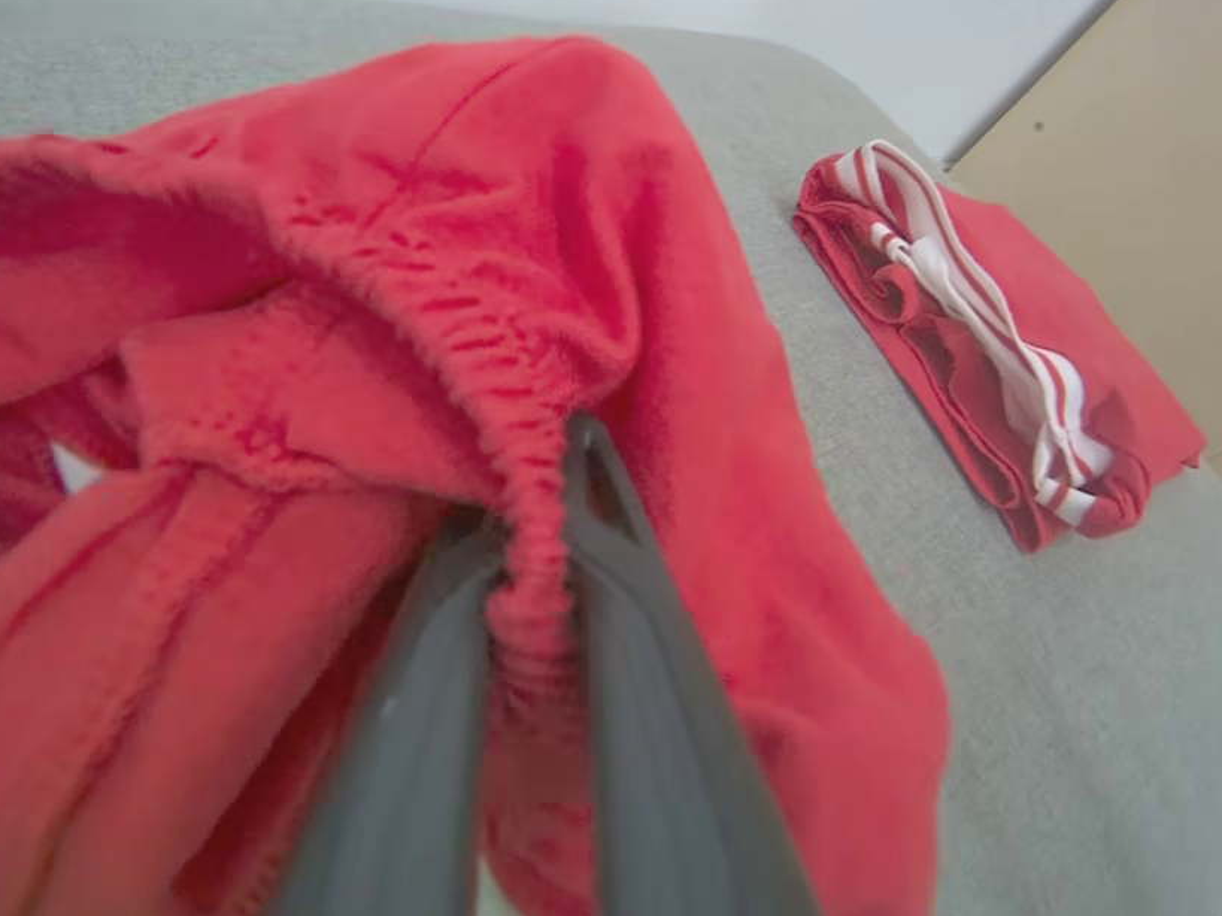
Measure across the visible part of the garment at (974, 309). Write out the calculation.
True span ~ 17.4 cm
Edges: (856, 151), (1135, 523)
Apparent span = sqrt((1135 - 856)**2 + (523 - 151)**2) = 465 px
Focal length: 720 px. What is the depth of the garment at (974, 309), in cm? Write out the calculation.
Depth = focal length * true span / apparent span = 720 * 17.4 / 465 = 26.9 cm
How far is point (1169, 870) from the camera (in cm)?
23.1
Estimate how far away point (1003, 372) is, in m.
0.27
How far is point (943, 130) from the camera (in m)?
1.03
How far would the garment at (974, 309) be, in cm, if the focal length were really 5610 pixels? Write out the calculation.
Depth = focal length * true span / apparent span = 5610 * 17.4 / 465 = 209.9 cm
